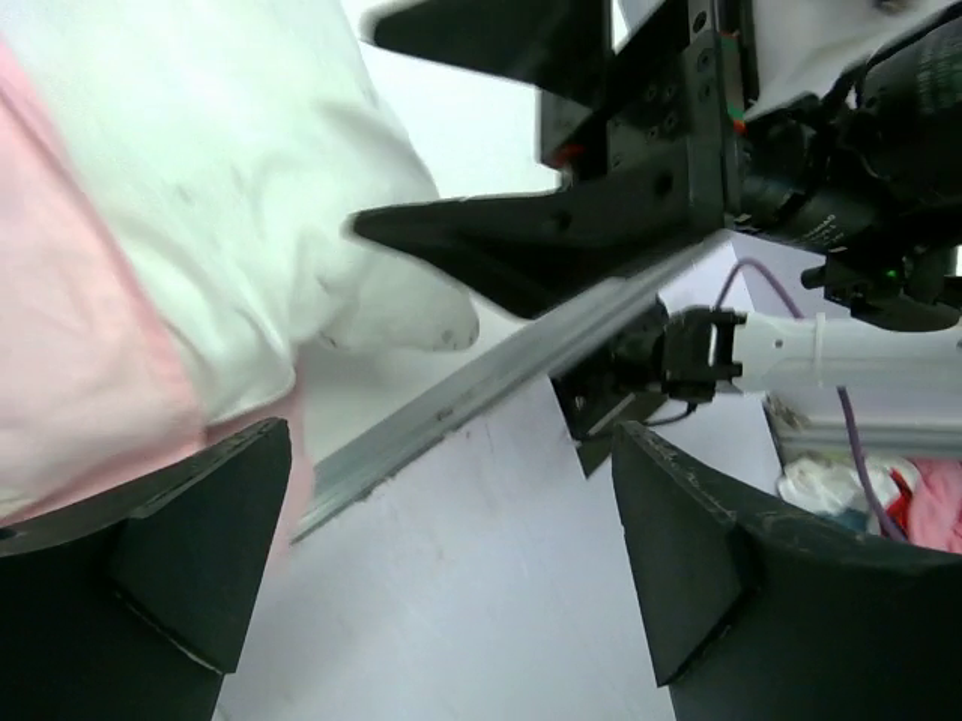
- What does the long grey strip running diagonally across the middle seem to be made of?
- It seems to be made of metal.
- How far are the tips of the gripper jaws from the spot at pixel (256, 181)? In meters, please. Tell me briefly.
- About 0.156 meters from the spot at pixel (256, 181).
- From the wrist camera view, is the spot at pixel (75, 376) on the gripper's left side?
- yes
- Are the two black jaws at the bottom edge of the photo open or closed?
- Open
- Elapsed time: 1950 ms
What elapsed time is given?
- The elapsed time given is 1950 ms.
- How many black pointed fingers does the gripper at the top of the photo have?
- Two
